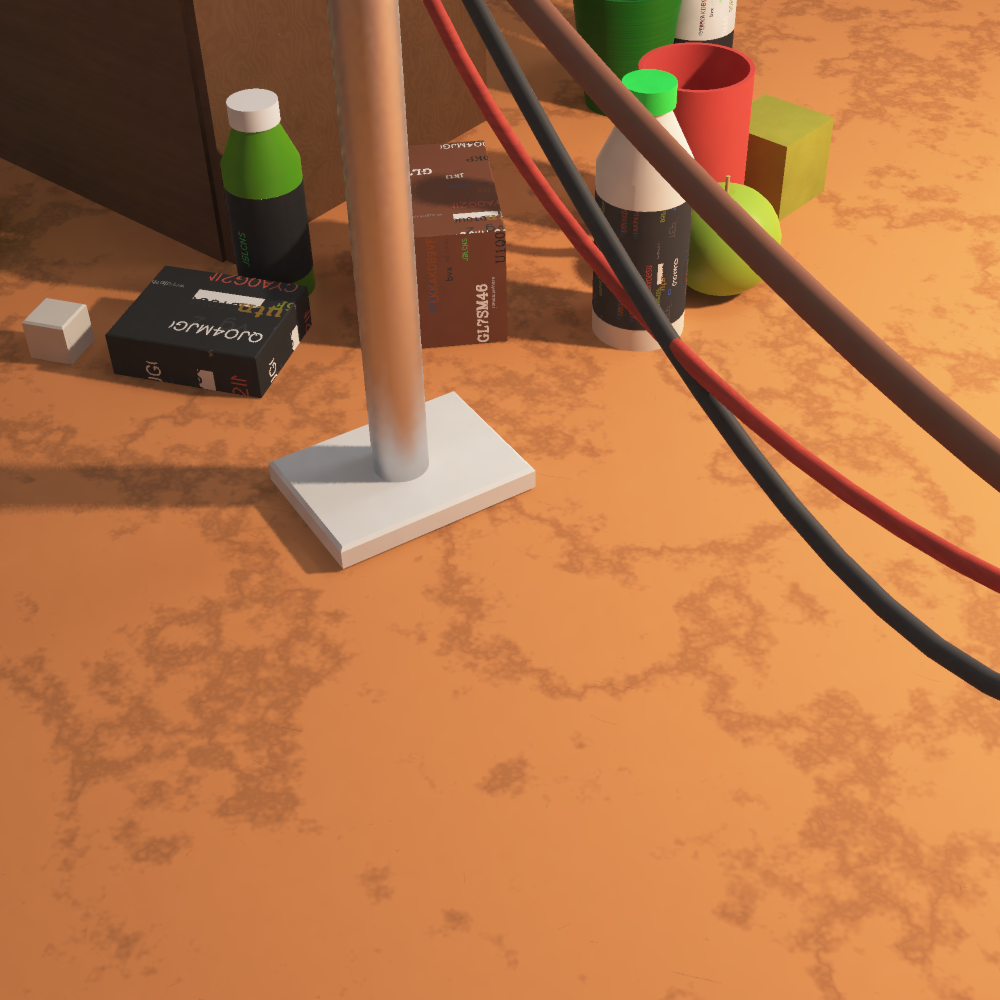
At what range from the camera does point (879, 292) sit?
2.992ft

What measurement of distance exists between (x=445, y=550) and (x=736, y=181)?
0.348 m

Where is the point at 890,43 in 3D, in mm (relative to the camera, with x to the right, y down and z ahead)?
(319, -373, 1191)

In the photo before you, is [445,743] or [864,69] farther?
[864,69]

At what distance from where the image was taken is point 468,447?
2.555ft

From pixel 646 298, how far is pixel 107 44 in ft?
1.797

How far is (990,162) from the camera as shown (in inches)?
40.78

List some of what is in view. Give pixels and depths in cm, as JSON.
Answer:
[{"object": "box", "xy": [458, 245], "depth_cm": 83.1}]

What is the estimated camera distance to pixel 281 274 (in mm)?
898

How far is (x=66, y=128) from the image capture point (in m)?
0.991

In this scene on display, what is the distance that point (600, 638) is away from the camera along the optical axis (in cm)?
69.1

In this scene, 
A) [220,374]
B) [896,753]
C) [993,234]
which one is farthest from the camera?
[993,234]

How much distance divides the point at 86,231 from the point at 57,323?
6.16 inches

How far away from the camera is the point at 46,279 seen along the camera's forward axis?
943 mm

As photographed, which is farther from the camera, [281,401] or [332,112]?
[332,112]

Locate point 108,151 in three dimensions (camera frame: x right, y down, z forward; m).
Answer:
(-0.261, -0.232, 0.972)

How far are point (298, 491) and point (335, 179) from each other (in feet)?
1.058

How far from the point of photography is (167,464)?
0.797 meters
